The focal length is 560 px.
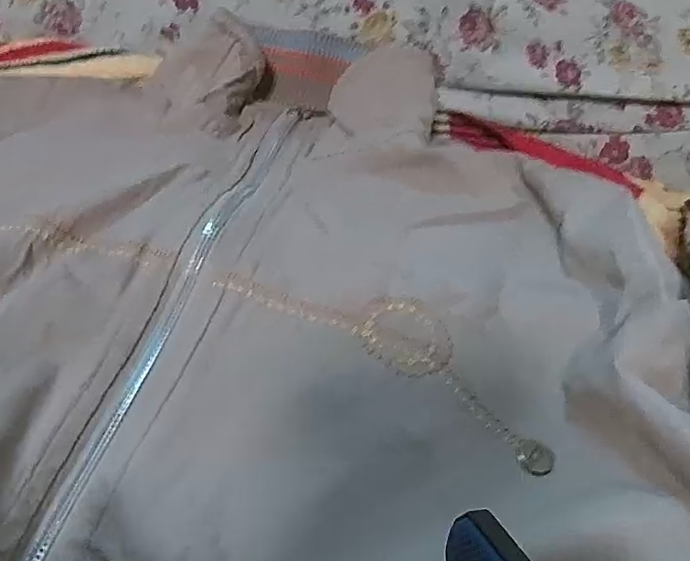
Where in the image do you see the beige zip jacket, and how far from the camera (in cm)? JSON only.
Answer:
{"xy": [196, 402], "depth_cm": 17.5}

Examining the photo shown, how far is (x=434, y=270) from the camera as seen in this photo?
0.787 ft

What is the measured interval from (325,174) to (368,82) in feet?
0.227

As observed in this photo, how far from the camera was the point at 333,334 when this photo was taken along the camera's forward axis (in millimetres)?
207

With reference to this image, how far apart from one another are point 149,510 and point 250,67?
0.260 meters

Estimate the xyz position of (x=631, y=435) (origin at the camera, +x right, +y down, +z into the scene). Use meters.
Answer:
(0.102, 0.048, 0.172)

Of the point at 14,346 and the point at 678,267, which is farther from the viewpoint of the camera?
the point at 678,267

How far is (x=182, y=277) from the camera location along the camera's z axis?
212 millimetres

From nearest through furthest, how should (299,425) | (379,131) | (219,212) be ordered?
(299,425) → (219,212) → (379,131)

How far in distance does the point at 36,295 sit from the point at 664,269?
0.277 m

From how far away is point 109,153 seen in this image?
0.870 feet

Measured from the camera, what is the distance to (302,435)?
0.569 ft

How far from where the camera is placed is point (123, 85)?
0.333 meters

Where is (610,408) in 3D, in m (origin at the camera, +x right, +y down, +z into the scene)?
(0.097, 0.041, 0.183)

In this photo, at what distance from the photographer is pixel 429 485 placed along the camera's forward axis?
168 mm

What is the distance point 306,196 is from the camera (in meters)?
0.265

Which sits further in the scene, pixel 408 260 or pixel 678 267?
pixel 678 267

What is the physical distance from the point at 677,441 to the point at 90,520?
0.183 m

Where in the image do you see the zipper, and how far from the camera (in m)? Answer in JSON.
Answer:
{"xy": [123, 402], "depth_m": 0.168}
